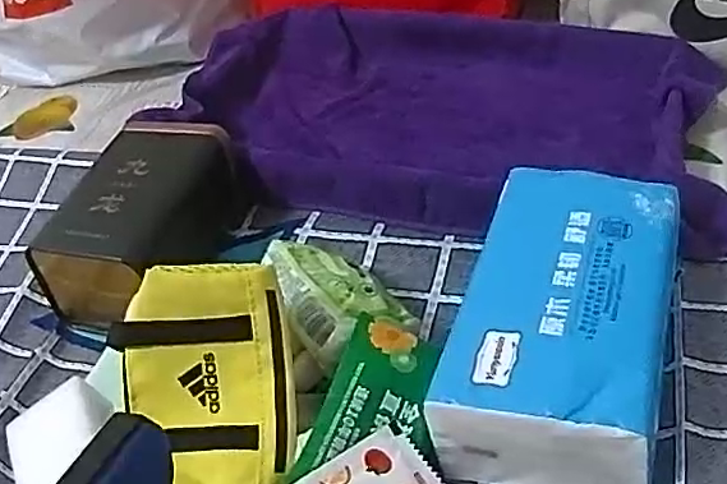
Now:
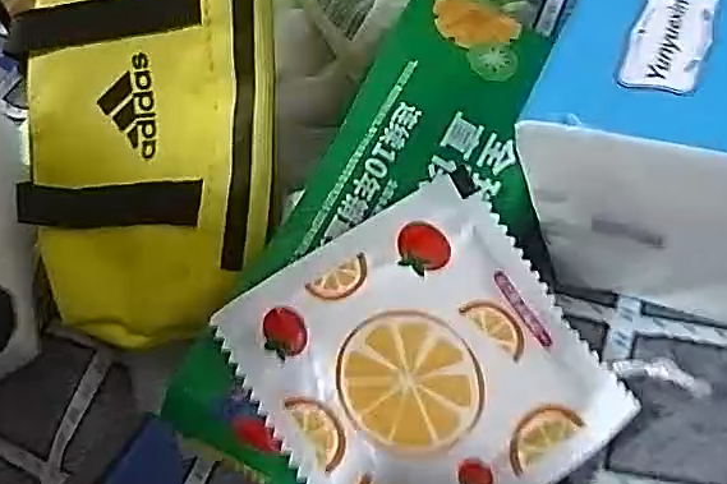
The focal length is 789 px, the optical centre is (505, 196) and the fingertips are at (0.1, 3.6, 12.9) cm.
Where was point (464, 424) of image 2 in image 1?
out of view
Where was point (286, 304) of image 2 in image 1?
out of view
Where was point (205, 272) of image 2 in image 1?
[265, 474]
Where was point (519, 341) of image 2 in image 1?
out of view
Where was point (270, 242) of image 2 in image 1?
[296, 459]
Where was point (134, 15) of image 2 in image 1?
[204, 332]
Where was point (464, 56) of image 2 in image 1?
[388, 358]
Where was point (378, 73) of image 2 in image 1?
[343, 369]
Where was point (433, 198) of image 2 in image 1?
[380, 437]
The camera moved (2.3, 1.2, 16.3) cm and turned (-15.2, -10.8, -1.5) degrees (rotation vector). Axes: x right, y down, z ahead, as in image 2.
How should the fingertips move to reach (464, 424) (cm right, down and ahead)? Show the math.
Same point in image 1: out of view, so can't triangulate
Depth ≈ 14.4 cm
Right of the camera = (x - centre x) × depth / focal length = (464 - 505) × 14.4 / 789 = -0.7 cm
Down from the camera = (y - centre y) × depth / focal length = (424 - 196) × 14.4 / 789 = 4.2 cm
From the fingertips = (right, down, depth) - fingertips = (-0.7, 4.2, 14.4) - (0.1, 3.6, 12.9) = (-0.8, 0.6, 1.5) cm
Between the fingers? maybe
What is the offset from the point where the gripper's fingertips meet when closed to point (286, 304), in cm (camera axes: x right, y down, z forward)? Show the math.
Same point in image 1: out of view, so can't triangulate
Depth ≈ 15.1 cm
Right of the camera = (x - centre x) × depth / focal length = (286 - 505) × 15.1 / 789 = -4.2 cm
Down from the camera = (y - centre y) × depth / focal length = (304 - 196) × 15.1 / 789 = 2.1 cm
From the fingertips = (right, down, depth) - fingertips = (-4.2, 2.1, 15.1) - (0.1, 3.6, 12.9) = (-4.3, -1.5, 2.2) cm
Between the fingers? no
